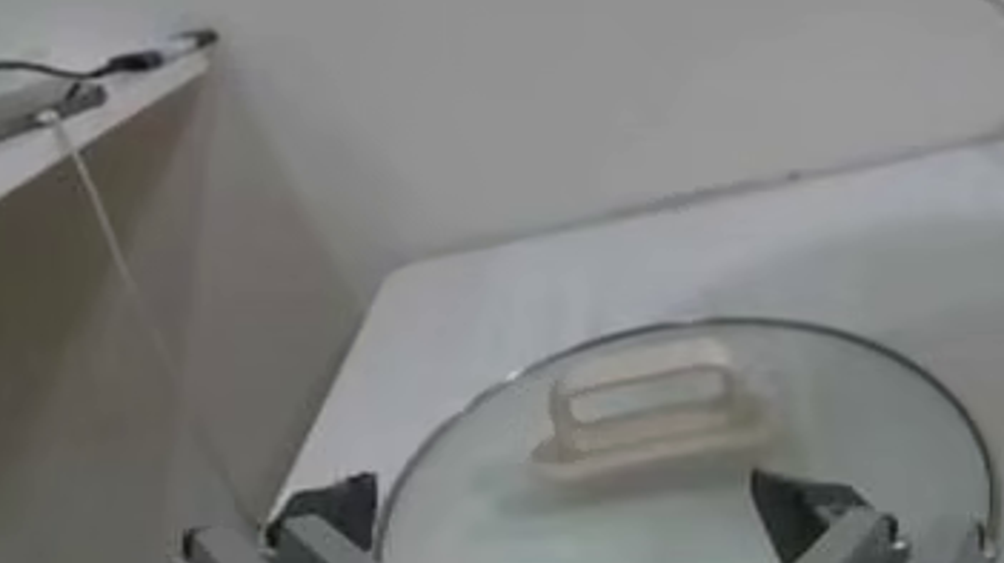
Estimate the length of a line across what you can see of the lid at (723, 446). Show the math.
True size: about 27.9 cm
Opposite edges: (420, 451), (983, 443)
Size in the image = sqrt((983 - 420)^2 + (451 - 443)^2) = 563 px
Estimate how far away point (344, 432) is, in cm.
56.7
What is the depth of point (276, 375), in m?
0.852
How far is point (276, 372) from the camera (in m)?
0.851
